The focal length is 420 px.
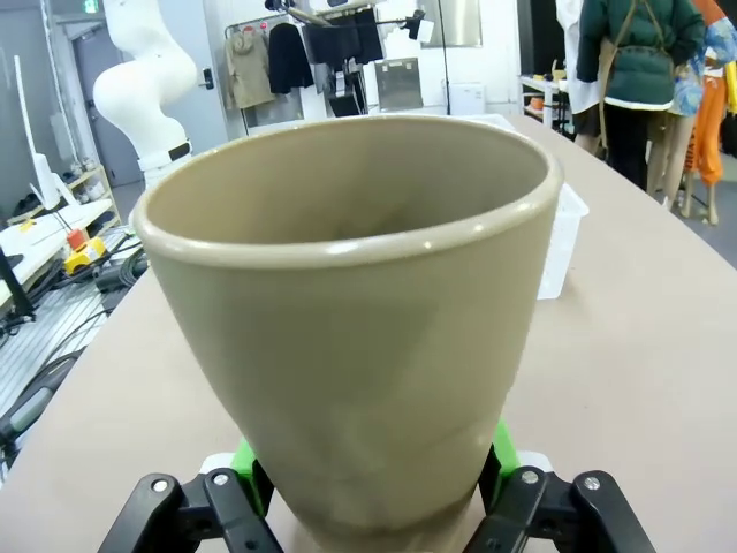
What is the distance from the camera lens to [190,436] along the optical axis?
0.223 meters

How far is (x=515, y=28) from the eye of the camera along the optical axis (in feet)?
10.657

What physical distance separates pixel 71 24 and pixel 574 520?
4.955 m

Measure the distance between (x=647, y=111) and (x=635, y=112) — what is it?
76 mm

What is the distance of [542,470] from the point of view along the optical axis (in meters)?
0.096

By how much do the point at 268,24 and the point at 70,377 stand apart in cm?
401.1

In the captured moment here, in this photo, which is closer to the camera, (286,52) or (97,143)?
(286,52)

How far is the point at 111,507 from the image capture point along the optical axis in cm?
18.0

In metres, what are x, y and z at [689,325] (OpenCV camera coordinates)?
(0.231, 0.025, 0.241)

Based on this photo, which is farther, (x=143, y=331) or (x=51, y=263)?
(x=51, y=263)

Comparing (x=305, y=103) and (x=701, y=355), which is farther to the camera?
(x=305, y=103)

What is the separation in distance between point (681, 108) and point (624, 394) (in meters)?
2.025

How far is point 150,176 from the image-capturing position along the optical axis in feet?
2.430

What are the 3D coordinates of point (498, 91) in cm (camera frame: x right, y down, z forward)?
(123.8, -192.8, 361.1)

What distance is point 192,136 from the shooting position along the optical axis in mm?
3575

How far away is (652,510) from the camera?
146 mm

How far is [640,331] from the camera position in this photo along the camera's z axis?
0.809 feet

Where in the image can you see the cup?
(357,311)
